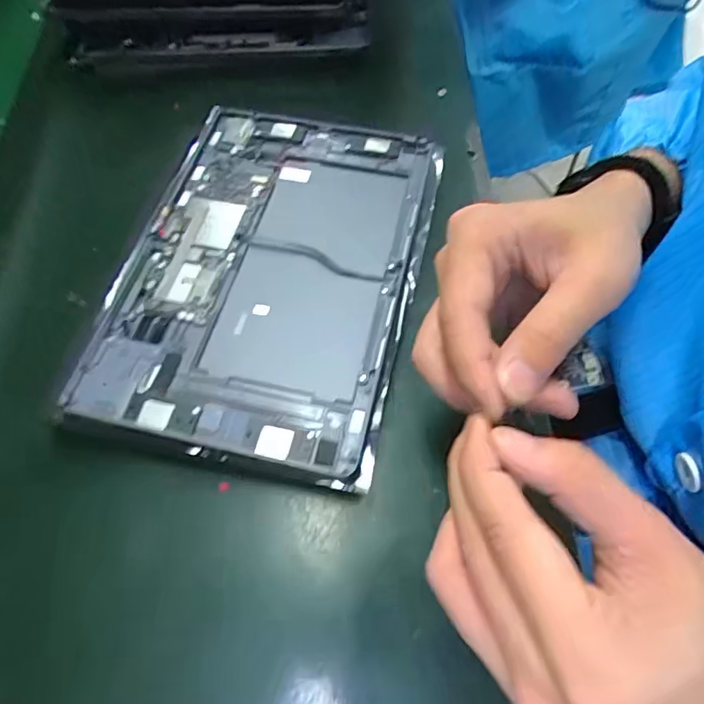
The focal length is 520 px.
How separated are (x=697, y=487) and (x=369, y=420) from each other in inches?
6.65

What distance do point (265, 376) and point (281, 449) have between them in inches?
1.76

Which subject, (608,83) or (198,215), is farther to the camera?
(608,83)

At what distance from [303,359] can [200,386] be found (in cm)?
6.0

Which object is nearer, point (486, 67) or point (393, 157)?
point (393, 157)

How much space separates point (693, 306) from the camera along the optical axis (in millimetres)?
256

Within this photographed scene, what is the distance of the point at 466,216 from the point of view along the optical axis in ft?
0.718

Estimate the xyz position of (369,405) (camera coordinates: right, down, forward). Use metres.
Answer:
(0.010, 0.030, 0.287)

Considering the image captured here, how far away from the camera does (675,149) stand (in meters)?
0.275

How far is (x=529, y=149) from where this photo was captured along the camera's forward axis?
79.2cm

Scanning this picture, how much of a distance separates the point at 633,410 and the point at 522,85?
534 millimetres

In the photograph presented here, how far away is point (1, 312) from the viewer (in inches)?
13.07

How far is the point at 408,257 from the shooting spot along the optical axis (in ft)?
1.084

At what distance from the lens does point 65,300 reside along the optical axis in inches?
13.70

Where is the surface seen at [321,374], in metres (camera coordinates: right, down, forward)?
(-0.017, 0.013, 0.296)

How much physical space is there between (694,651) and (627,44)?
75.9cm

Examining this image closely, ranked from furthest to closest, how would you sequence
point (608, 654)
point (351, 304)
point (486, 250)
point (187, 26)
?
1. point (187, 26)
2. point (351, 304)
3. point (486, 250)
4. point (608, 654)

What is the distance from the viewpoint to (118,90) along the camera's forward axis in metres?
0.452

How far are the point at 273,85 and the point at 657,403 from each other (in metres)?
0.398

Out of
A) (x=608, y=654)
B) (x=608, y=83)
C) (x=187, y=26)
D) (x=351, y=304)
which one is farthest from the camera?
(x=608, y=83)

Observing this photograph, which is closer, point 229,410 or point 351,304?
point 229,410

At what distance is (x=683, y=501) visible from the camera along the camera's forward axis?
0.276 metres

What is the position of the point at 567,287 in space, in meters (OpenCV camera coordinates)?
(0.085, -0.025, 0.205)
